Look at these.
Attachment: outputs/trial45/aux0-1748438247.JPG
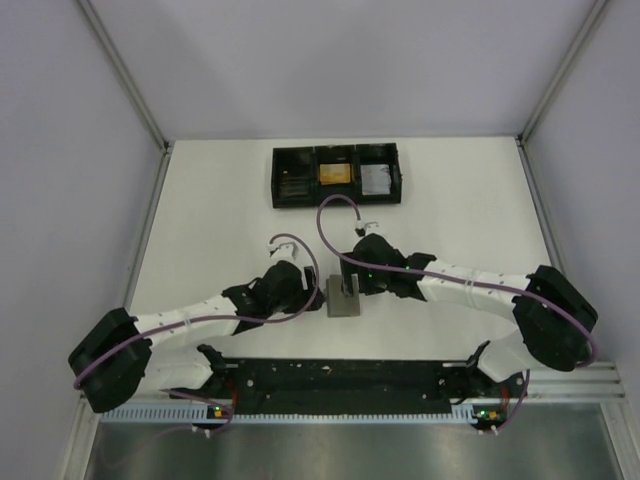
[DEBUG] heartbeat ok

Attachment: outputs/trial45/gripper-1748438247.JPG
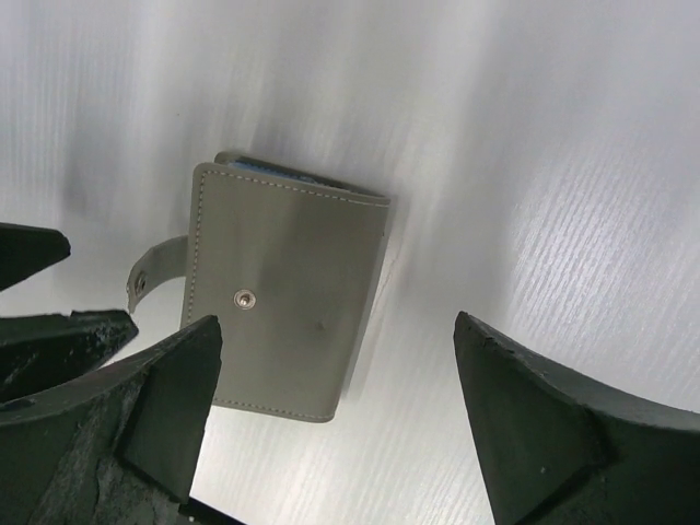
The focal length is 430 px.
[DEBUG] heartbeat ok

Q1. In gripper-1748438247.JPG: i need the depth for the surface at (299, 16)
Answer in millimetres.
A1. 170

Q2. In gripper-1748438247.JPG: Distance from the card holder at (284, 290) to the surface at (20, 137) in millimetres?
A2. 167

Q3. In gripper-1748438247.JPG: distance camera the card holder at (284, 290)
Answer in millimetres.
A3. 178

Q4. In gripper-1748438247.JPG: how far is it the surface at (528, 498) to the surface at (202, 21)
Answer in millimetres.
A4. 204

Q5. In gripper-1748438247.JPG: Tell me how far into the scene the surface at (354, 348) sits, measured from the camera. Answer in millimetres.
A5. 201

